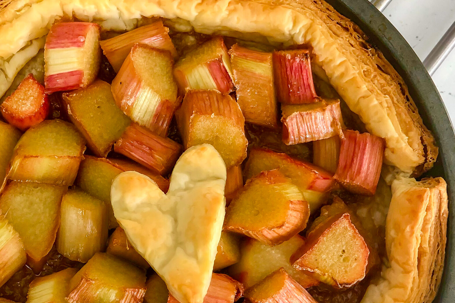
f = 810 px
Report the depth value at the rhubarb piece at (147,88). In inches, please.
About 13.6 in

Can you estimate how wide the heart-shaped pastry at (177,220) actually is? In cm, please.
About 4.1 cm

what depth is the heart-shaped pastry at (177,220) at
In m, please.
About 0.326 m

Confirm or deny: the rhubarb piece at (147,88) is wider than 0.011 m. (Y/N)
Y

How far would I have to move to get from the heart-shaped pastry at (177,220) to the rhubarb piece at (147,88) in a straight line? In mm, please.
About 61 mm

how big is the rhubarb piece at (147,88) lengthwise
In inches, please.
About 1.5 in

